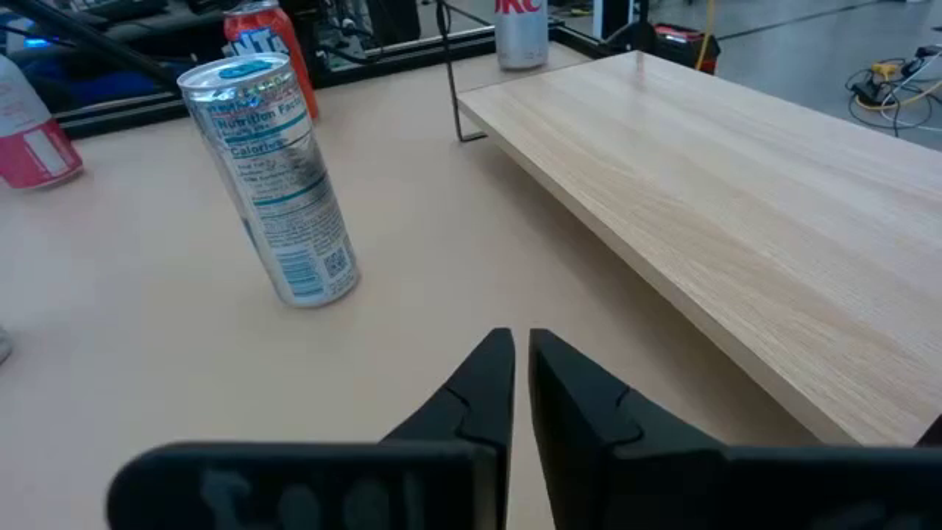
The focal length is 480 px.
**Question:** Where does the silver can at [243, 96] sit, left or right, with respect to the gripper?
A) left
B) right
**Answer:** A

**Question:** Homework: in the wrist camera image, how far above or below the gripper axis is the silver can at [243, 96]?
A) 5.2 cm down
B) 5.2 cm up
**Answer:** B

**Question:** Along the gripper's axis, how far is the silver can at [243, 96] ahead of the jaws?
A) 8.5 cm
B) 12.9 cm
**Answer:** B

